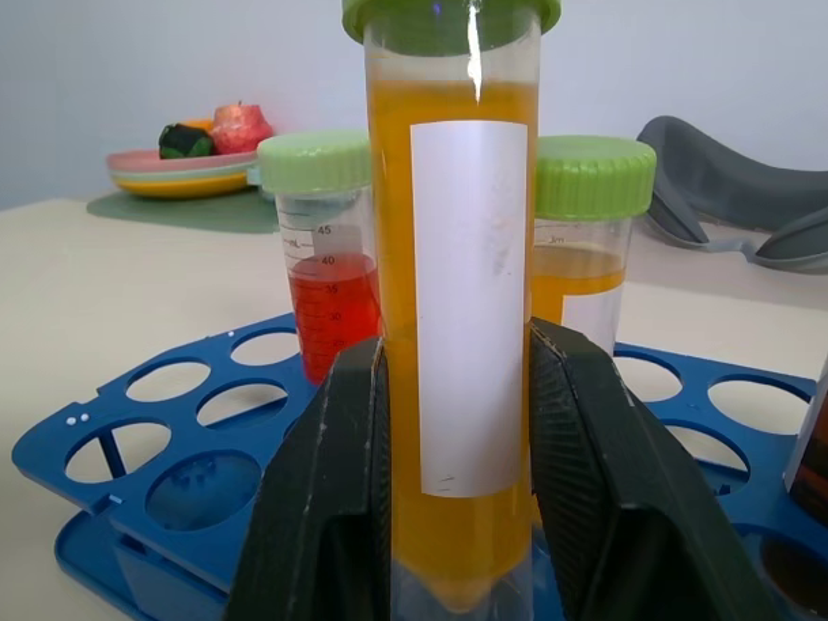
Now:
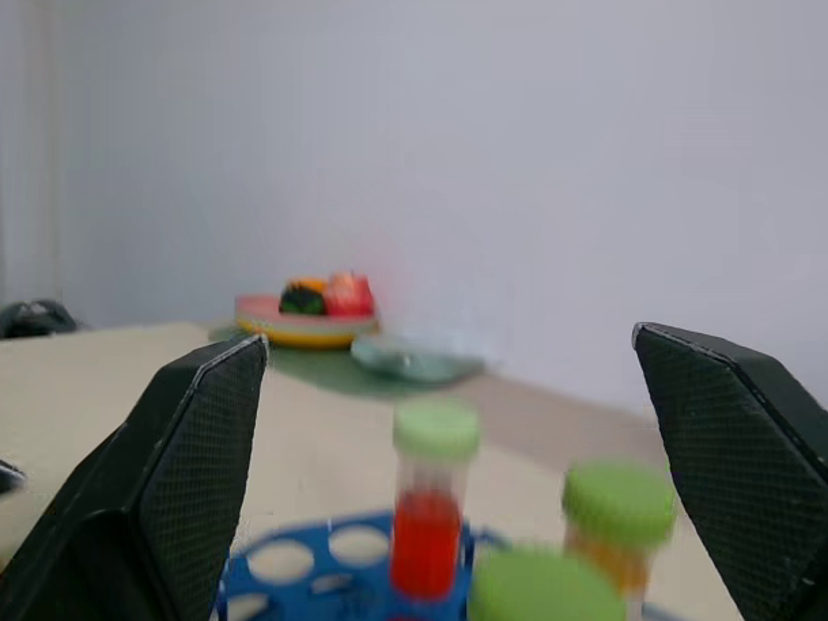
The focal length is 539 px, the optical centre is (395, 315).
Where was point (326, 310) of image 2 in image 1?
[217, 149]
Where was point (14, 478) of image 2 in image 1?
out of view
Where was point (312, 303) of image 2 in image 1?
[197, 145]
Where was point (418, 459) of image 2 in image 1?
[301, 201]
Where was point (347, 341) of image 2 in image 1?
[247, 181]
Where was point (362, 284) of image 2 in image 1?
[254, 114]
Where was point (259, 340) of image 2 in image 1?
on the gripper
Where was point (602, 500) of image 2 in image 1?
[551, 166]
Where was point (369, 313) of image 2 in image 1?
hidden
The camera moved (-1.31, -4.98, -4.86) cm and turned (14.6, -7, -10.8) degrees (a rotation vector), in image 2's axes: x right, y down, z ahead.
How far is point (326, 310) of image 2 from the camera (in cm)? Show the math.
Same point in image 1: (217, 149)
Lens distortion: small
With the camera's turn undone = (217, 149) rotated by (-14.6, 7, 10.8) degrees = (313, 271)
Disparity in y = 271 - 310 = -39 px
Pixels from centre = 271 - 315 = -44 px
Depth = (focal length * move down - pixels from centre * move ahead) / disparity = (539 * (-4.98) - (-44) * (-4.86)) / (-39) = (-2684.22 - 213.84) / (-39) = -2898.06 / (-39) = 74.3 cm
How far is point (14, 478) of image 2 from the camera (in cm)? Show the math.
Same point in image 1: out of view, so can't triangulate
Depth: about 16.8 cm
